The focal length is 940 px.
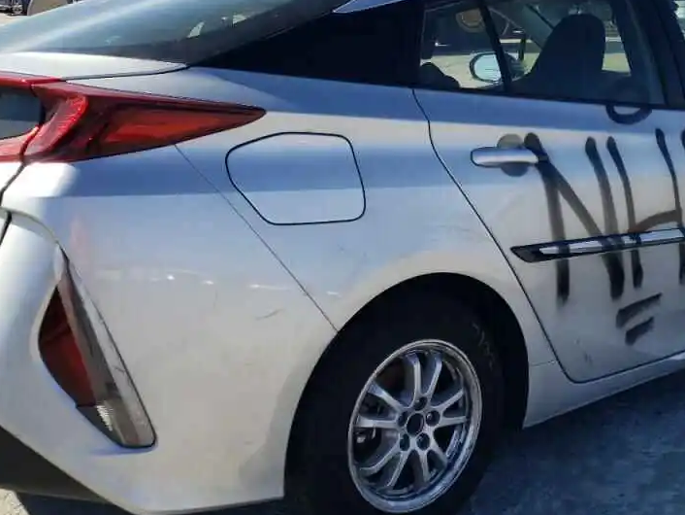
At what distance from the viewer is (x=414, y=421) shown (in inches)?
100

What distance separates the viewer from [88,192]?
198 centimetres

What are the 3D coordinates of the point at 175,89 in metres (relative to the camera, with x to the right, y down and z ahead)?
(-0.37, -0.38, 2.14)

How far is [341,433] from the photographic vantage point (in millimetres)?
2337

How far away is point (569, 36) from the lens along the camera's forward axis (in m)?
2.91

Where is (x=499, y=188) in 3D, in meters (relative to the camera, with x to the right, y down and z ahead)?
(0.43, -0.19, 2.53)

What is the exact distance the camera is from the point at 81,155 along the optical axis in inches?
79.3

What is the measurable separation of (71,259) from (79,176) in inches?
6.8

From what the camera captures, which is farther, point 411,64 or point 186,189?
point 411,64

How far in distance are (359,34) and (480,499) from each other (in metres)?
1.43

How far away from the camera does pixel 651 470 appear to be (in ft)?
9.78

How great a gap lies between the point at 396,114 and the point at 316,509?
1024mm

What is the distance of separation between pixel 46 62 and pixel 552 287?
4.87 ft

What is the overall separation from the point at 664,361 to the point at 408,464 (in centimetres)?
107

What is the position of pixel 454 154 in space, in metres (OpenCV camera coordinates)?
(0.30, -0.27, 2.46)

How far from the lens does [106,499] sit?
2.11 m

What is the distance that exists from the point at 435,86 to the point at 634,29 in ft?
3.08

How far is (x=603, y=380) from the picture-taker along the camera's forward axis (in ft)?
9.75

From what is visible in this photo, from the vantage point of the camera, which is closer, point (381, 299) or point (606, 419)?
point (381, 299)

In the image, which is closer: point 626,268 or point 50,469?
point 50,469

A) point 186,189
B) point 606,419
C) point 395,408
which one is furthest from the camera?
point 606,419

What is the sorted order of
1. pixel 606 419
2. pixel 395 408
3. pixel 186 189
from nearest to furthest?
1. pixel 186 189
2. pixel 395 408
3. pixel 606 419

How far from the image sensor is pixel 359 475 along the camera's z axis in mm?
2471
